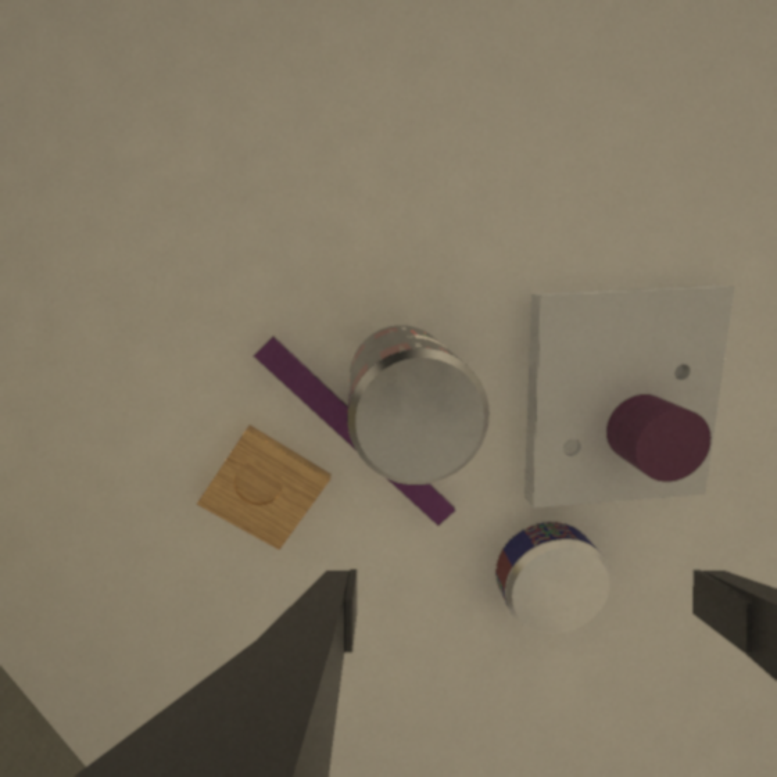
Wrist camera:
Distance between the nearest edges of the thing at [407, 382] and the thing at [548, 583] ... 12.7 cm
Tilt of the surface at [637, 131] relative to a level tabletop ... 0 degrees
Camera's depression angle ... 75 degrees
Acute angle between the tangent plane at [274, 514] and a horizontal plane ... 0 degrees
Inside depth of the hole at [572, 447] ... 0.5 cm
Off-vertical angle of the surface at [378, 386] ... 89 degrees
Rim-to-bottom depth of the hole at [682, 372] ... 0.8 cm
